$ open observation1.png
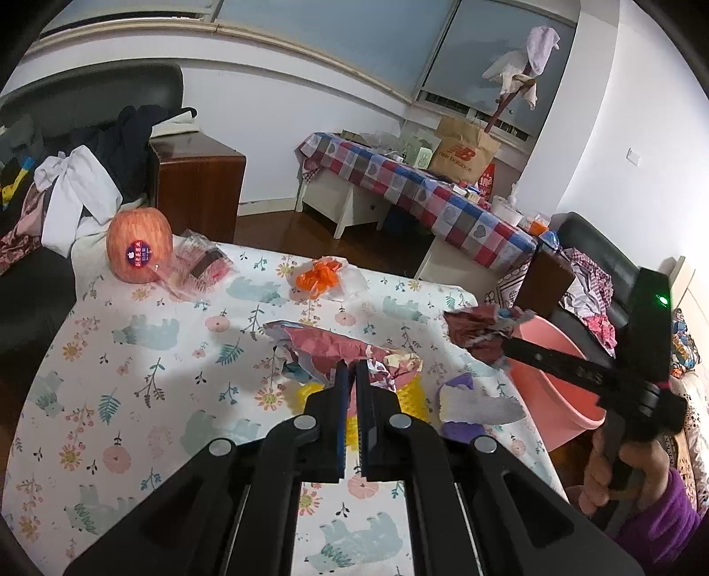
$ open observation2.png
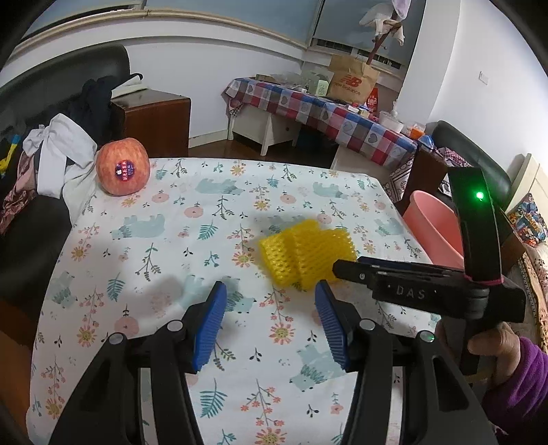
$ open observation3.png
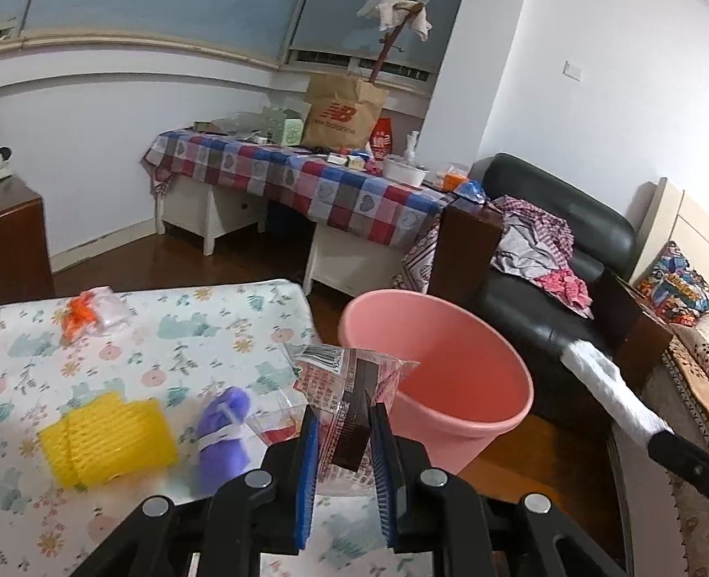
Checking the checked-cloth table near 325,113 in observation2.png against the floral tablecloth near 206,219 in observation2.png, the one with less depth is the floral tablecloth.
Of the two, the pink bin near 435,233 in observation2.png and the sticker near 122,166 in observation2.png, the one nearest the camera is the sticker.
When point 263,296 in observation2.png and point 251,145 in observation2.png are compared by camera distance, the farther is point 251,145 in observation2.png.
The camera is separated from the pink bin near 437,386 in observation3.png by 18.3 in.
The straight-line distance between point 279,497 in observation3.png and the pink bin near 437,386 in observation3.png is 16.8 in.
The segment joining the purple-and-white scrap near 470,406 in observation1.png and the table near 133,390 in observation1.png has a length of 10.4 in.
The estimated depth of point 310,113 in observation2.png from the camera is 42.6 in.
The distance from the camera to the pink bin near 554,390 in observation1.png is 9.5 in.
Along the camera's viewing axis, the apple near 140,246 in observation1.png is 7.6 in out.
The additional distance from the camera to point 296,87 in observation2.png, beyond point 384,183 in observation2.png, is 6.3 in.
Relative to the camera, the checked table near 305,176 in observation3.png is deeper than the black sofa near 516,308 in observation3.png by 6.2 in.
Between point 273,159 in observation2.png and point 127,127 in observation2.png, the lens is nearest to point 127,127 in observation2.png.
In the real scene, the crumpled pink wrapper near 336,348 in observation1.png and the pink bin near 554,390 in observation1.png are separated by 10.8 in, point to point.
